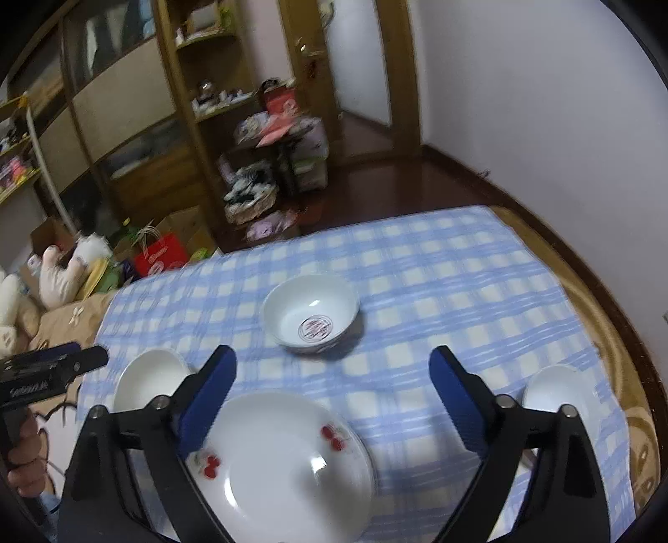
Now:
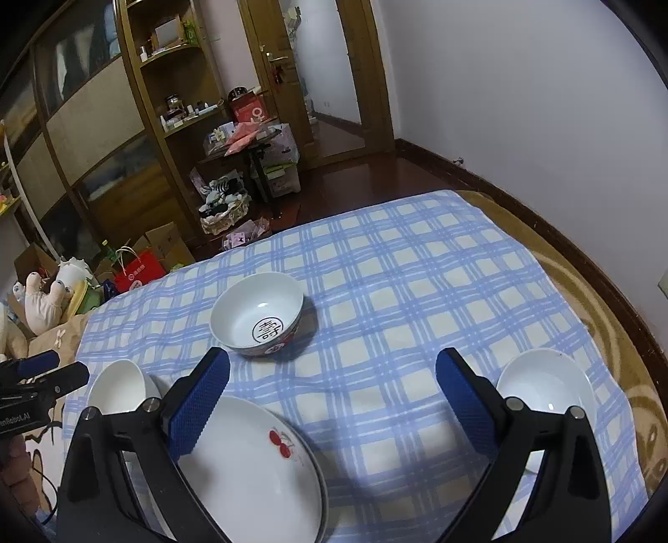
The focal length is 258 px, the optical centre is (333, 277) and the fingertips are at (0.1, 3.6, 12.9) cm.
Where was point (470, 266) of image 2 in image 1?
[502, 284]
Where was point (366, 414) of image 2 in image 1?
[411, 412]
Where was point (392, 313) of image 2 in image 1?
[434, 322]
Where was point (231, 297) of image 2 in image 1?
[281, 293]
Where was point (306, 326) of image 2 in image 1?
[353, 328]
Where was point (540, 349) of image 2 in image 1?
[558, 365]
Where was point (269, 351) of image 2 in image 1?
[322, 349]
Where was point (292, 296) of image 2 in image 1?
[344, 298]
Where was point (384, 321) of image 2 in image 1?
[427, 329]
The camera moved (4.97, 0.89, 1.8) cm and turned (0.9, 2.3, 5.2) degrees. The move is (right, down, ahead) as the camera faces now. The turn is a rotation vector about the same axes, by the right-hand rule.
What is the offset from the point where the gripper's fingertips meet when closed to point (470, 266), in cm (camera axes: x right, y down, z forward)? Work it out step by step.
In image 1: (502, 284)
Lens distortion: too large to triangulate
Depth ~ 30.1 cm
Right of the camera ~ 17.9 cm
Down from the camera ~ -1.4 cm
From the fingertips = (right, down, depth) - fingertips = (17.9, -1.4, 30.1) - (0.1, 3.6, 12.9) = (17.8, -5.0, 17.2) cm
Between the fingers? no
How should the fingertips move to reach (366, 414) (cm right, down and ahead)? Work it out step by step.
In image 1: (411, 412)
Lens distortion: too large to triangulate
Depth ~ 19.9 cm
Right of the camera ~ 2.9 cm
Down from the camera ~ 11.8 cm
From the fingertips = (right, down, depth) - fingertips = (2.9, 11.8, 19.9) - (0.1, 3.6, 12.9) = (2.8, 8.2, 7.0) cm
Between the fingers? no
